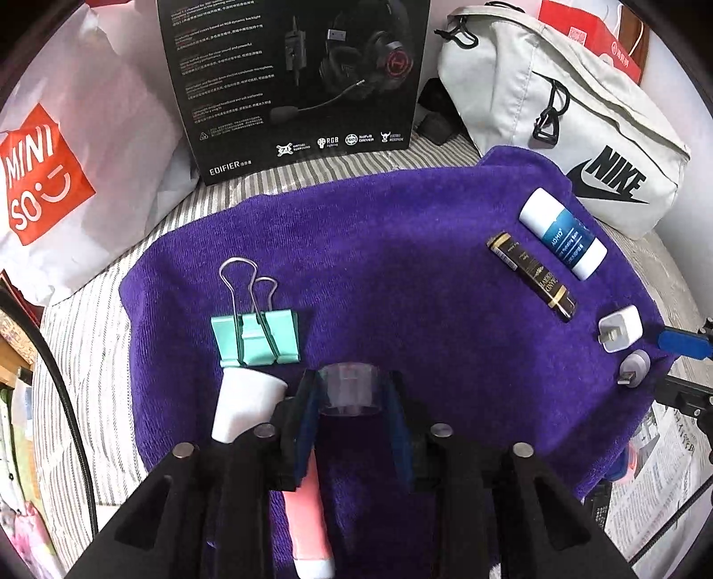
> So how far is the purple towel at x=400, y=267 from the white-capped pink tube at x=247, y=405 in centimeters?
11.4
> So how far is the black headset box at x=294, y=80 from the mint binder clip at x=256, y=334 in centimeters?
19.5
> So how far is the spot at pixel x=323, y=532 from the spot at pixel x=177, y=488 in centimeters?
6.7
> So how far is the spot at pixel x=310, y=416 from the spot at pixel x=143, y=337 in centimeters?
9.0
